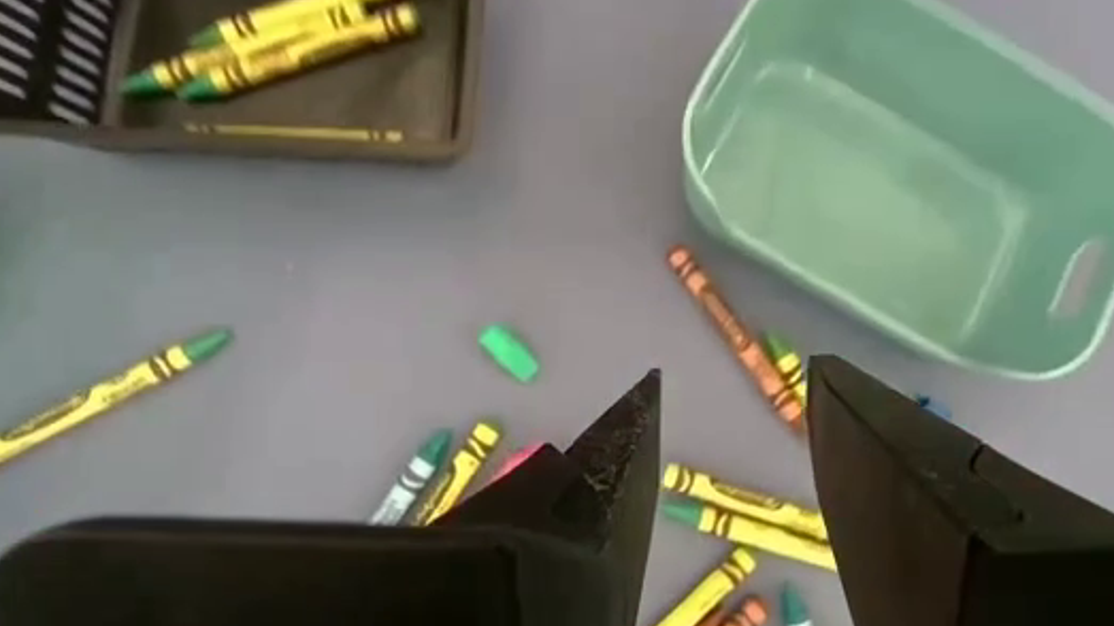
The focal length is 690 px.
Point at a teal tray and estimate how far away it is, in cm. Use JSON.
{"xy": [914, 169], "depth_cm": 29.2}
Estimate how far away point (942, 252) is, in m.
0.288
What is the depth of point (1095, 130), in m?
0.244
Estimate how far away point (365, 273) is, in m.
0.260
